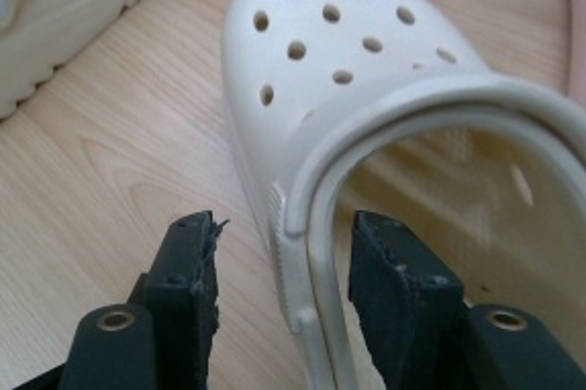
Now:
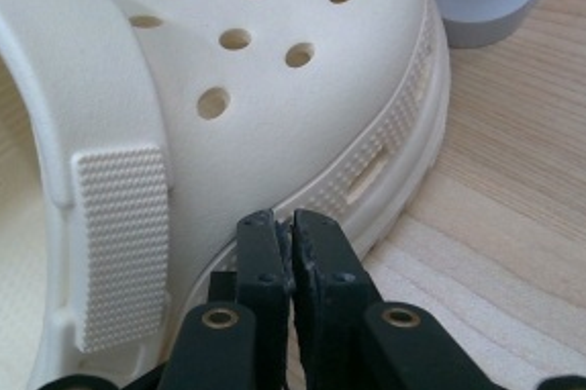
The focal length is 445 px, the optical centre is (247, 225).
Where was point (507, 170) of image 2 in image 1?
hidden
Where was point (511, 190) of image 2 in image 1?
hidden
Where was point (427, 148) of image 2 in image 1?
hidden
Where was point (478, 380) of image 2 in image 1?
on the gripper
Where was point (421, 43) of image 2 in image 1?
out of view
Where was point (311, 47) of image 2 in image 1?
out of view
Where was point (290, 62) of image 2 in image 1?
out of view
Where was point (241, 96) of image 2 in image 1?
out of view
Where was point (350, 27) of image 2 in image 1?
out of view
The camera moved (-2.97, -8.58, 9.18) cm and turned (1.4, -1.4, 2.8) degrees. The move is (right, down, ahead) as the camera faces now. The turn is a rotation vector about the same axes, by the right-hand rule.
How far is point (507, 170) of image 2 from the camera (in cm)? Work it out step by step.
Same point in image 1: hidden, so can't triangulate
Estimated depth ≈ 14.7 cm
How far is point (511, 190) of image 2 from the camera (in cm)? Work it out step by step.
Same point in image 1: hidden, so can't triangulate
Estimated depth ≈ 14.5 cm
